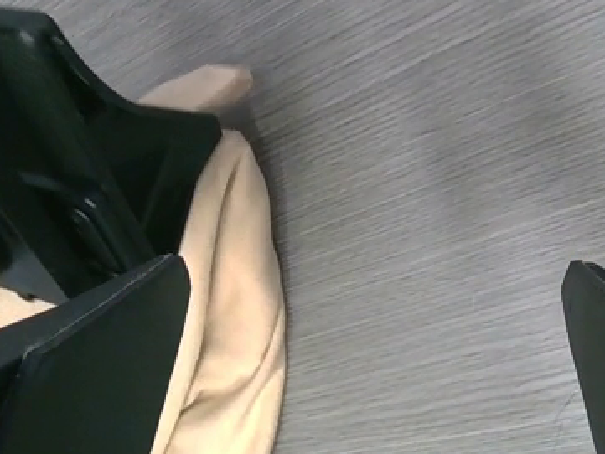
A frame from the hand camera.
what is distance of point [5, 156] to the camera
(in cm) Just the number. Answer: 17.9
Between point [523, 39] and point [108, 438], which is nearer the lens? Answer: point [108, 438]
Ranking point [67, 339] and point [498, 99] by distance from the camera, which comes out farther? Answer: point [498, 99]
